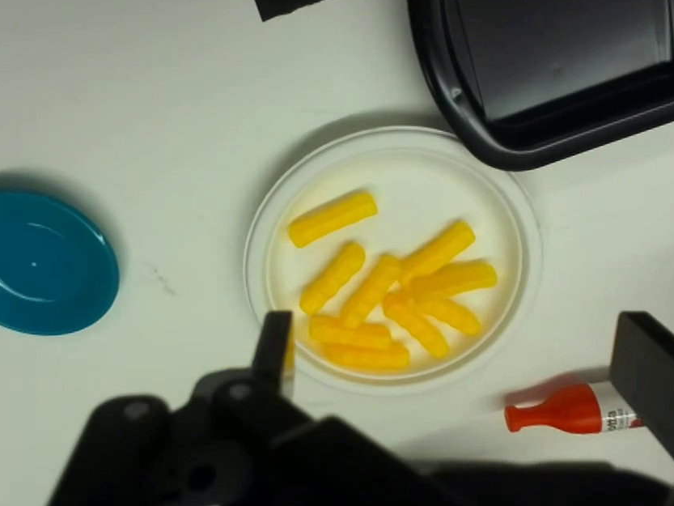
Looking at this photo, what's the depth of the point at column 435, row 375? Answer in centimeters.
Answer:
About 39.5 centimeters.
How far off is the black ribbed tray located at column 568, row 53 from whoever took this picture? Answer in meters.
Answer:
That's 0.305 meters.
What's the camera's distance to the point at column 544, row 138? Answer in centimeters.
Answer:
Roughly 30.6 centimeters.
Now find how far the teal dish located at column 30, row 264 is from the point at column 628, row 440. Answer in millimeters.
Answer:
approx 427 millimeters
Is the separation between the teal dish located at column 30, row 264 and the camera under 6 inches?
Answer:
No.
